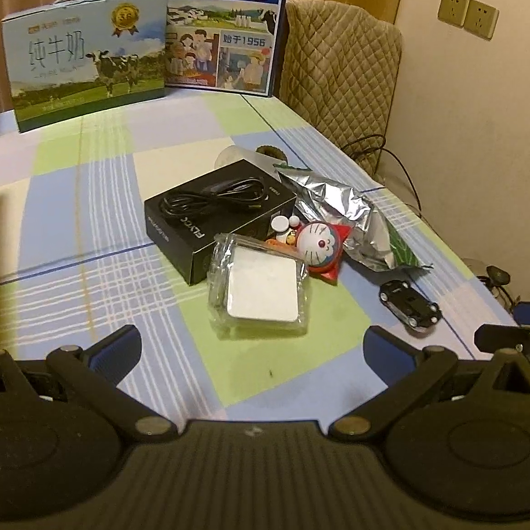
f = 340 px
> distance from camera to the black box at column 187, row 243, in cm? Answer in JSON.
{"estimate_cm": 27.0}
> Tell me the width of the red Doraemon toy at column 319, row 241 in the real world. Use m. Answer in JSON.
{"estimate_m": 0.042}
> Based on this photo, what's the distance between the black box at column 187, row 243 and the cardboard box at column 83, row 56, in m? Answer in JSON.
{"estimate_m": 0.407}
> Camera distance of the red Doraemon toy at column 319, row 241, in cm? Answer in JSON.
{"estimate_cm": 29.1}
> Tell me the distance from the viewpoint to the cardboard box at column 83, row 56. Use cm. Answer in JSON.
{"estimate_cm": 43.2}
